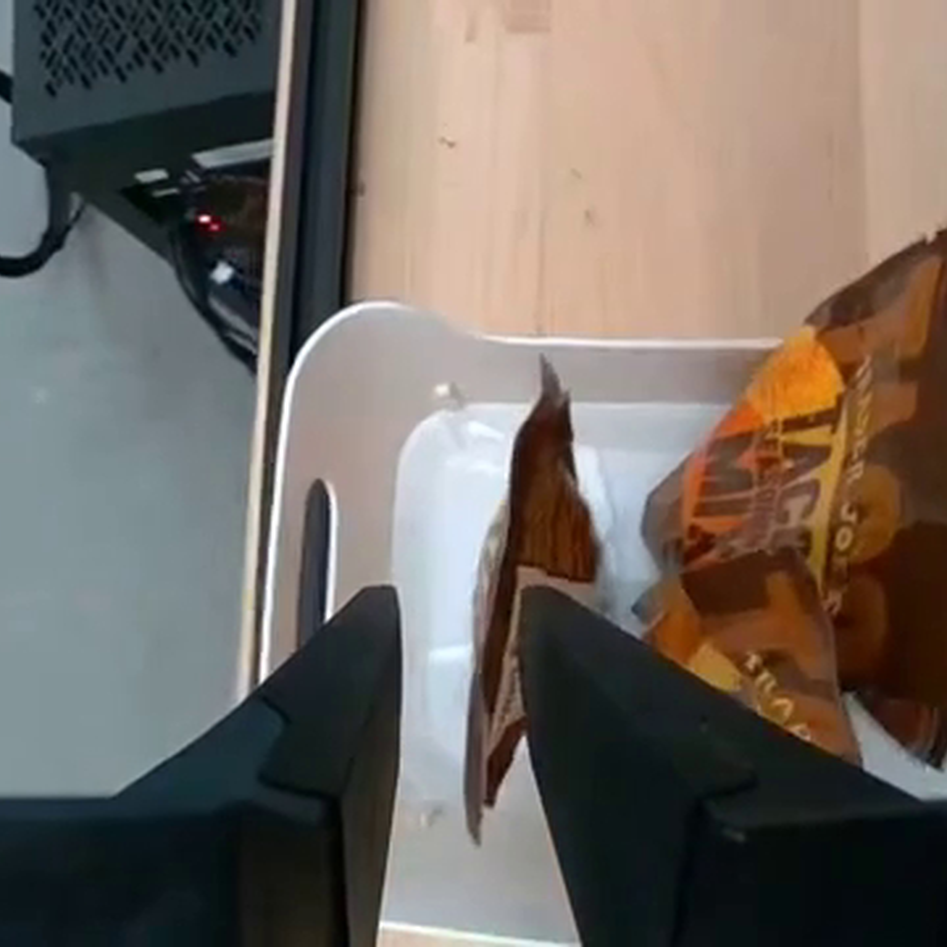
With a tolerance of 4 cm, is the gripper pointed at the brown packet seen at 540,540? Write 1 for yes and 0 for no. 1
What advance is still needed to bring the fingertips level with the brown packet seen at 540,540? 0.05 m.
